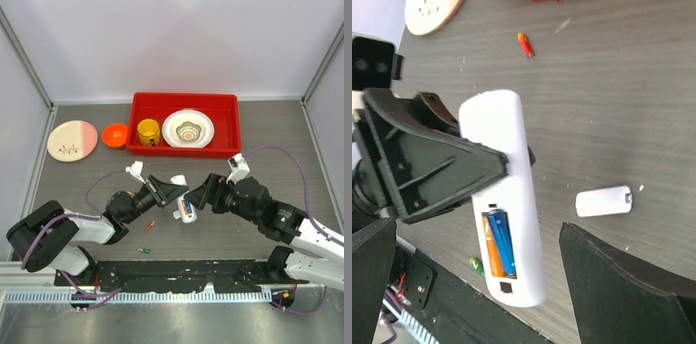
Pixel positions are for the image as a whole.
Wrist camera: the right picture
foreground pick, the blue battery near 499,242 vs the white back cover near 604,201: the blue battery
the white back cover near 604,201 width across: 1 in
